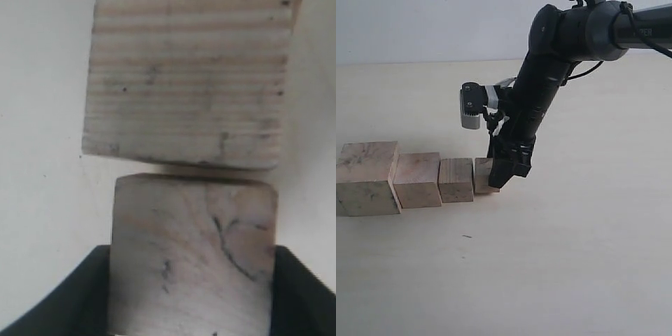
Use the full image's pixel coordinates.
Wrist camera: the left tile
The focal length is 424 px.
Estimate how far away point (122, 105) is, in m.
0.10
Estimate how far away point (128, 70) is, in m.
0.10
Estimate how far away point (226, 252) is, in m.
0.10
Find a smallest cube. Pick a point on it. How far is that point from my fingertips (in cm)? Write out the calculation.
Where the fingertips would meet: pixel (186, 271), depth: about 12.0 cm
Smallest cube: pixel (191, 254), depth: about 9.5 cm
Forward = object depth - fingertip depth = 9.5 - 12.0 = -2.5 cm
Right of the fingertips: about 0.1 cm
Down from the fingertips: about -1.0 cm
Total distance = sqrt(forward^2 + right^2 + down^2) = sqrt((-2.5)^2 + 0.1^2 + (-1.0)^2) = 2.7 cm
